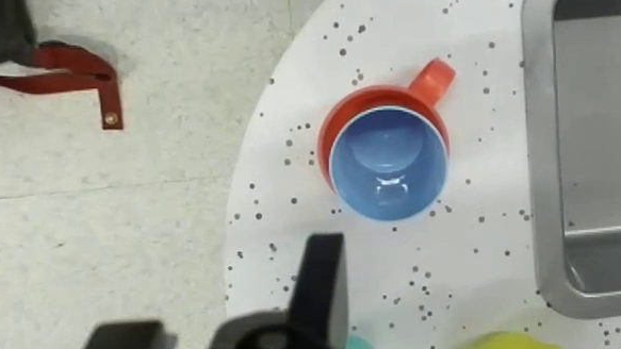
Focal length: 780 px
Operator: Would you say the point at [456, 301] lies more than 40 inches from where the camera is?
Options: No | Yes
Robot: No
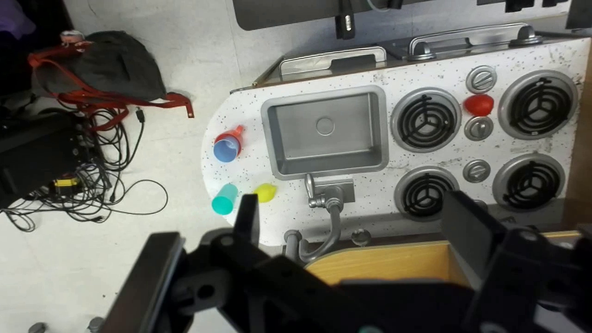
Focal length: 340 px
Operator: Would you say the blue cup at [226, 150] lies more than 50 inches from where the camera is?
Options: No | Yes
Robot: No
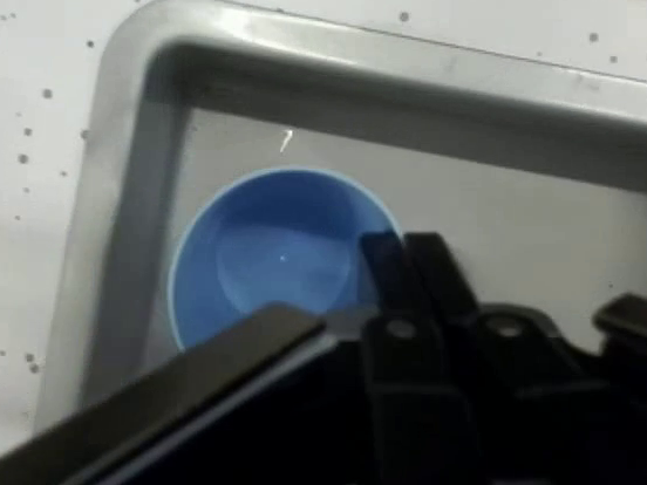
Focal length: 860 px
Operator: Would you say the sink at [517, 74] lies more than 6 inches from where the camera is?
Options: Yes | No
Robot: Yes
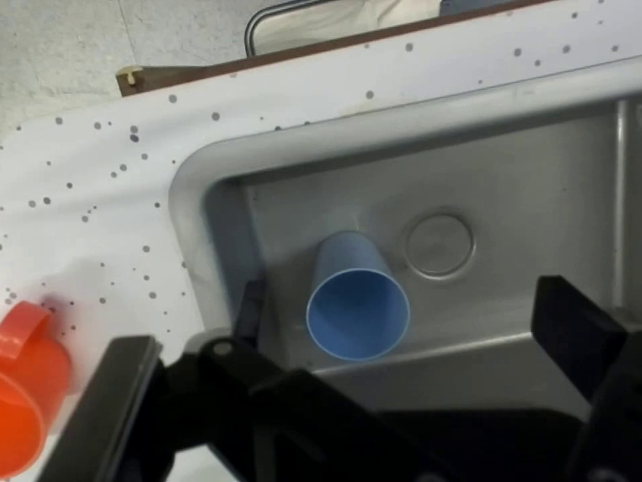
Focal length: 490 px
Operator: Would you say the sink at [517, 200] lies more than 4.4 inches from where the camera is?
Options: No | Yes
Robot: Yes
